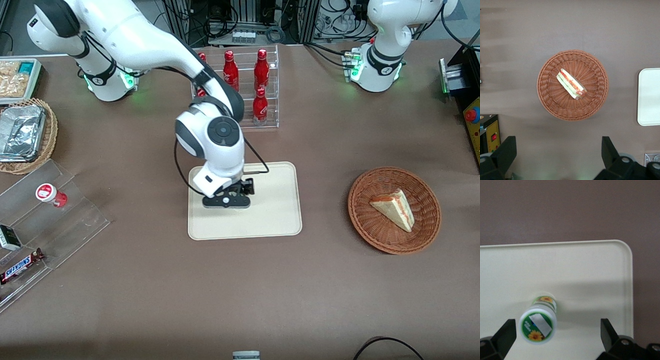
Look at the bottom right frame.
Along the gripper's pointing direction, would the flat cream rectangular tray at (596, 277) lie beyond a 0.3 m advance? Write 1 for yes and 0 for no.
0
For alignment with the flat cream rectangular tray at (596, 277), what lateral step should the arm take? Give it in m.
Right by 0.067 m.
